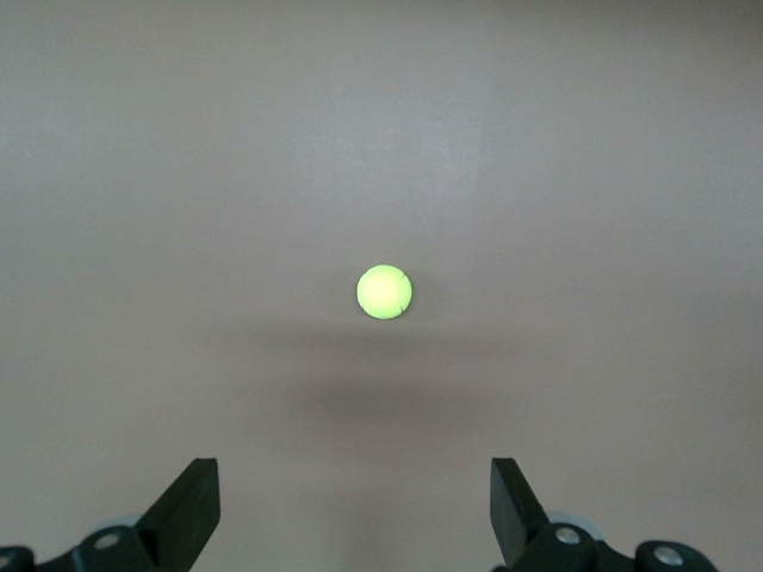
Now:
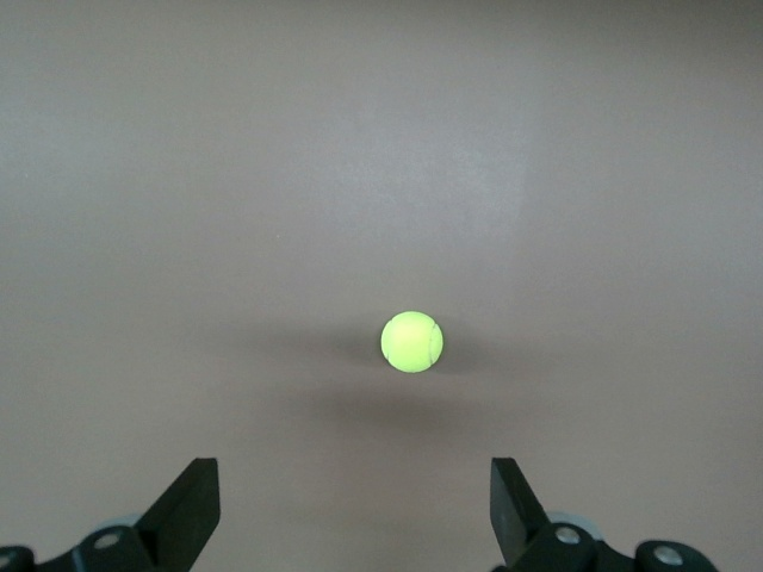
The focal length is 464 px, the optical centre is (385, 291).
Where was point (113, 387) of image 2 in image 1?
[120, 346]
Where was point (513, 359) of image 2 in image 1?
[476, 305]
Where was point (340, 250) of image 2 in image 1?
[318, 214]
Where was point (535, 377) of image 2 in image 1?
[496, 320]
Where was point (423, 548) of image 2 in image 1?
[403, 477]
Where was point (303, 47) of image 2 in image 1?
[276, 28]
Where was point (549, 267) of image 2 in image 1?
[504, 222]
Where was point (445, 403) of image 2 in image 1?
[417, 347]
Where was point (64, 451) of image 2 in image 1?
[79, 404]
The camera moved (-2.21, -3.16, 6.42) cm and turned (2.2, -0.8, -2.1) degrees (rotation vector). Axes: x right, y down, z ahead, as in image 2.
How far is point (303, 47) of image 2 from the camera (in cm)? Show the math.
Match in image 1: (276, 28)
Lens distortion: small
Corrected for the turn = (276, 28) rotated by (-2.2, 0.8, 2.1) degrees = (294, 48)
Parallax in x = 294 − 303 = -9 px, too small to triangulate
Depth by eye ≈ 50.6 cm
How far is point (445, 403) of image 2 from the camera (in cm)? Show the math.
Match in image 1: (417, 347)
Lens distortion: small
Corrected for the turn = (417, 347) rotated by (-2.2, 0.8, 2.1) degrees = (421, 366)
Parallax in y = 366 − 403 = -37 px
Pixels from centre = 366 − 291 = 75 px
Depth = (focal length × move down − pixels from centre × move ahead) / parallax = (464 × (-3.16) − 75 × 6.42) / (-37) = (-1466.24 − 481.5) / (-37) = -1947.74 / (-37) = 52.6 cm
